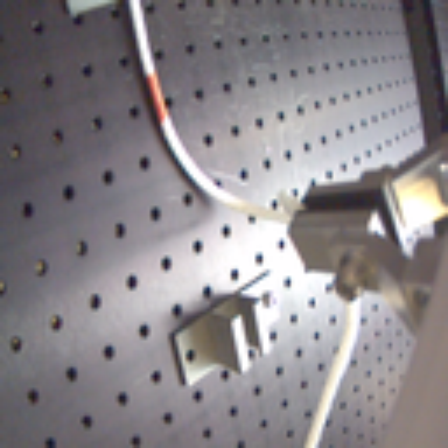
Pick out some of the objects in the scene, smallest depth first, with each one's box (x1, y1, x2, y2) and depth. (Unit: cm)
white cable: [130, 0, 290, 224], 20.8 cm
metal bracket: [172, 294, 280, 385], 22.5 cm

